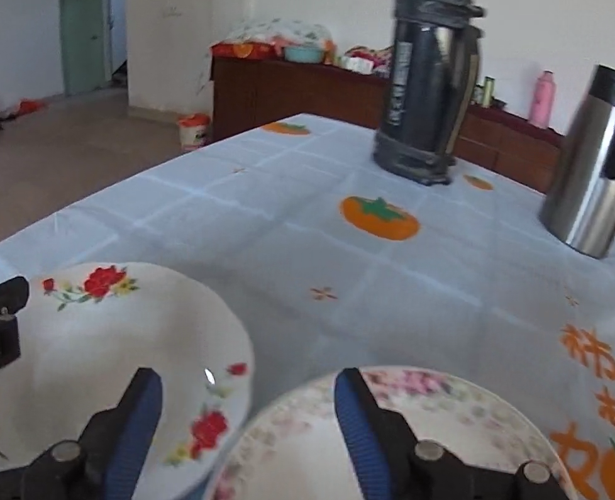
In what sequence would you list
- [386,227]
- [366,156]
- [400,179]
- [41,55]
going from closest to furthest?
[386,227] → [400,179] → [366,156] → [41,55]

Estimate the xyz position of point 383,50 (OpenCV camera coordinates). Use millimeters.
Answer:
(555, -1351, 2341)

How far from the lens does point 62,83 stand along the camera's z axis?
14.831 feet

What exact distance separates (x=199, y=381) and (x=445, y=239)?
0.30 metres

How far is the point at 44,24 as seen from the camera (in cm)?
378.3

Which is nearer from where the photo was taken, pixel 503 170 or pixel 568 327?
pixel 568 327

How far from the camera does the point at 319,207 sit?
408 mm

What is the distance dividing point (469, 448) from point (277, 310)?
0.512 feet

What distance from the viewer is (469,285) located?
326 mm

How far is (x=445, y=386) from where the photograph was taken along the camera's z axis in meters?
0.18

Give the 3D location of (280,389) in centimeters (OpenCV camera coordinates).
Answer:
(-1.4, 7.8, 20.7)

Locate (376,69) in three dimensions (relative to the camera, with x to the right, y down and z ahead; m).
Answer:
(0.471, -1.137, 2.232)

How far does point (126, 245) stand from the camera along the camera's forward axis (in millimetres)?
306

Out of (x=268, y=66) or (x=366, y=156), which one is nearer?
(x=366, y=156)

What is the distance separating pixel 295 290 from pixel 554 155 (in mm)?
2081

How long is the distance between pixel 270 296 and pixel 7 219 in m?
2.28

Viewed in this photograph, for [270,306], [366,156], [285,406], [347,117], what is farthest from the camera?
[347,117]

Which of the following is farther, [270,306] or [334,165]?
[334,165]

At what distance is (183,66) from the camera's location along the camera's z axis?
121.78 inches

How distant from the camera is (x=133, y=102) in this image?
3.61 metres

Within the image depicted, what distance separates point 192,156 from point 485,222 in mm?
393

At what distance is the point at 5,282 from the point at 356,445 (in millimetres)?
188

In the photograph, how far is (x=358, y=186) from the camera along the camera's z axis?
475mm
